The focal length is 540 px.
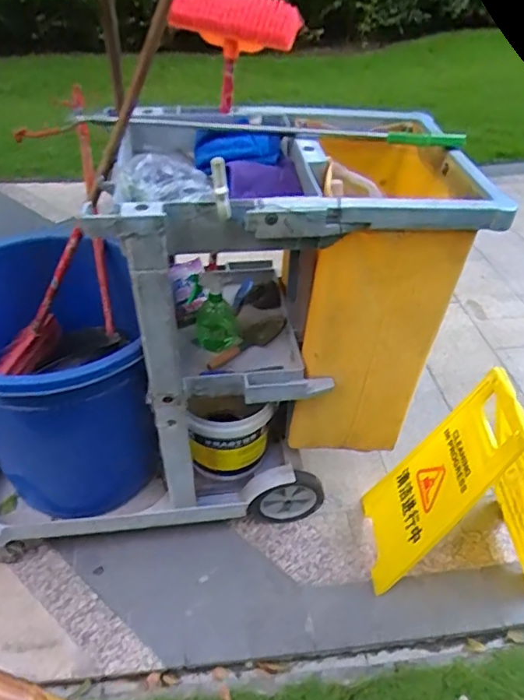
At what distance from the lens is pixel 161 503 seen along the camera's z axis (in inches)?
54.26

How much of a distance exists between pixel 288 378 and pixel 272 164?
0.472m

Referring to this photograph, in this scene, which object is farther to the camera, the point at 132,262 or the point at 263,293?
the point at 263,293

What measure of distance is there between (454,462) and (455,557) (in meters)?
0.403

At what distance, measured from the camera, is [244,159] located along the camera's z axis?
3.929 feet

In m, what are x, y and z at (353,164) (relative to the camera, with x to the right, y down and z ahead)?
(0.244, -0.495, 1.447)

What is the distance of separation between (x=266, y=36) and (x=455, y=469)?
114.5cm

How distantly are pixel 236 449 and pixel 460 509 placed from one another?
0.562 m

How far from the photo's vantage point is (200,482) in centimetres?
143.1

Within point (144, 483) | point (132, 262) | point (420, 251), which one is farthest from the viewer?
point (144, 483)

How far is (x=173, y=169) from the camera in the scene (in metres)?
1.080

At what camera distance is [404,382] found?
4.068 ft

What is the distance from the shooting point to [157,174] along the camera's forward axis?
3.465 feet

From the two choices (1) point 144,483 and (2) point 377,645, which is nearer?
(2) point 377,645

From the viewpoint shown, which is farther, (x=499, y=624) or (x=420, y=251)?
(x=499, y=624)

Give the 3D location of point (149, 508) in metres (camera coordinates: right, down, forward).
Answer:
(-0.290, 0.408, 1.381)

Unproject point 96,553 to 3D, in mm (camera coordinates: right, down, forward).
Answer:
(-426, 522, 1380)

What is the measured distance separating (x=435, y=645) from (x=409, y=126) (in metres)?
1.301

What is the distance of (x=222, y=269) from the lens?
5.090ft

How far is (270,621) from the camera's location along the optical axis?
4.249 ft

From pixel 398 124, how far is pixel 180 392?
0.891 m

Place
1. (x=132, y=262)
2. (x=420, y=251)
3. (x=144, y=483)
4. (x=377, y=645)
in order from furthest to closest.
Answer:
(x=144, y=483)
(x=377, y=645)
(x=420, y=251)
(x=132, y=262)

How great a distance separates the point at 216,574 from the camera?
136.9 centimetres
